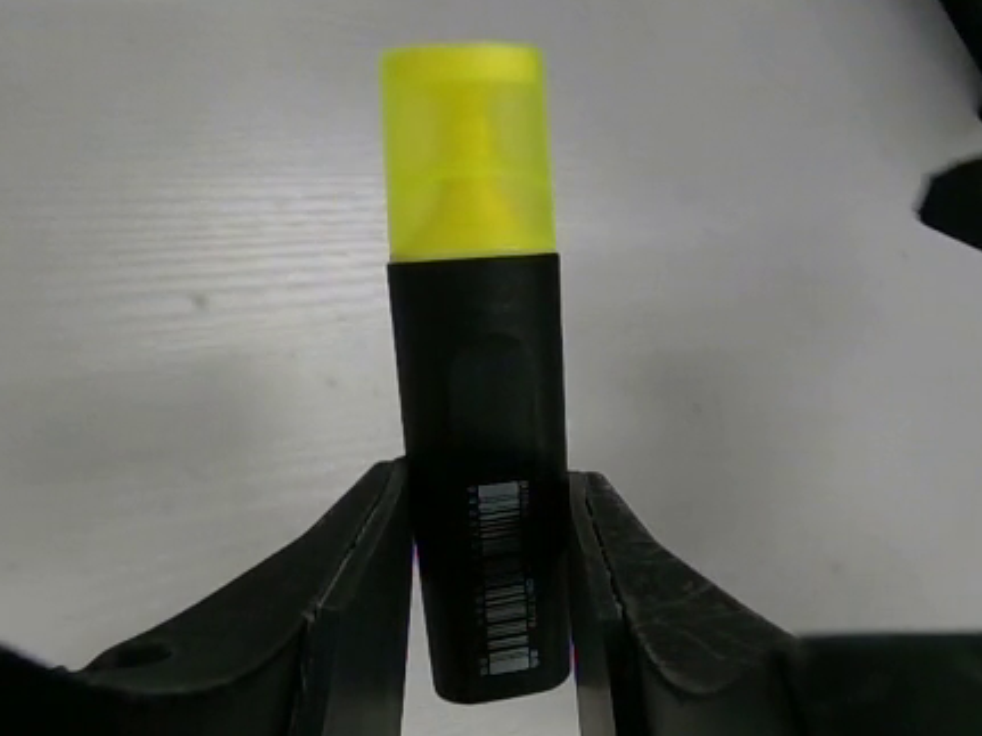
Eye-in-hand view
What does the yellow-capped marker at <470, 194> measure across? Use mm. 25 mm
